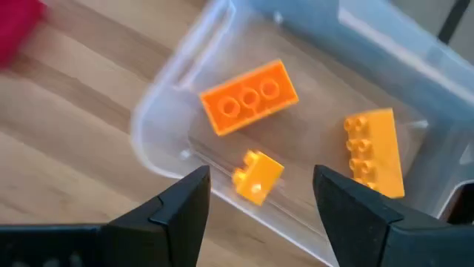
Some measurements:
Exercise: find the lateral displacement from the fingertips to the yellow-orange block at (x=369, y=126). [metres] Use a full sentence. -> The lateral shift required before the jaws line up with the yellow-orange block at (x=369, y=126) is 0.082 m right.
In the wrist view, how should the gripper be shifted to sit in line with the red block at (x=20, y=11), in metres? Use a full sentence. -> Getting the TCP in line with the red block at (x=20, y=11) takes 0.170 m left and 0.078 m up.
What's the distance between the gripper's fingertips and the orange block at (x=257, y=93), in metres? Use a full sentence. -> Measured at the fingertips, my distance to the orange block at (x=257, y=93) is 0.080 m.
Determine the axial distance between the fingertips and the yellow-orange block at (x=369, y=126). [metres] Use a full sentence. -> The gripper's remaining advance to be level with the yellow-orange block at (x=369, y=126) is 0.069 m.
